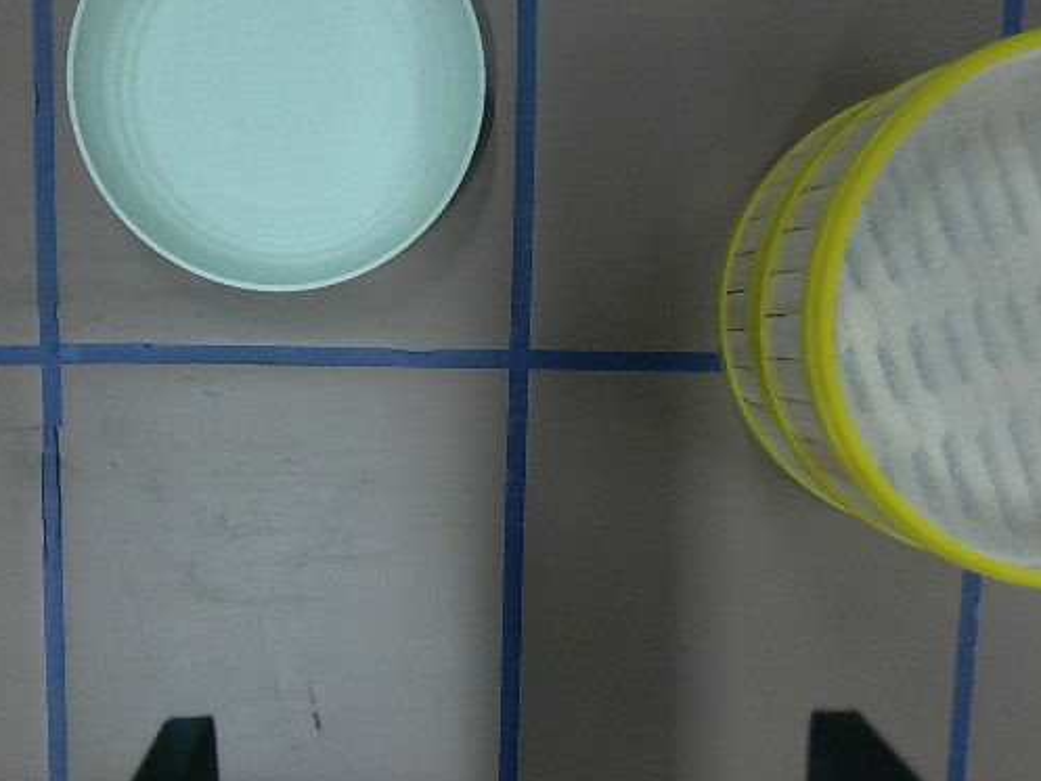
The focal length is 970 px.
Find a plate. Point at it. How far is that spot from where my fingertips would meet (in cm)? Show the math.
Where the fingertips would meet: at (505, 736), depth ≈ 16.0 cm
Plate: at (279, 55), depth ≈ 48.5 cm
Ahead = object depth − fingertip depth = 48.5 − 16.0 = 32.5 cm
Right of the fingertips ≈ -8.9 cm
Down from the fingertips ≈ -22.3 cm
Total distance = √(ahead² + right² + down²) = √(32.5² + (-8.9)² + (-22.3)²) = 40.4 cm
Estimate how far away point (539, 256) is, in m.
0.496
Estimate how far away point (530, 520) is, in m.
0.509
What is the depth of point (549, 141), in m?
0.491
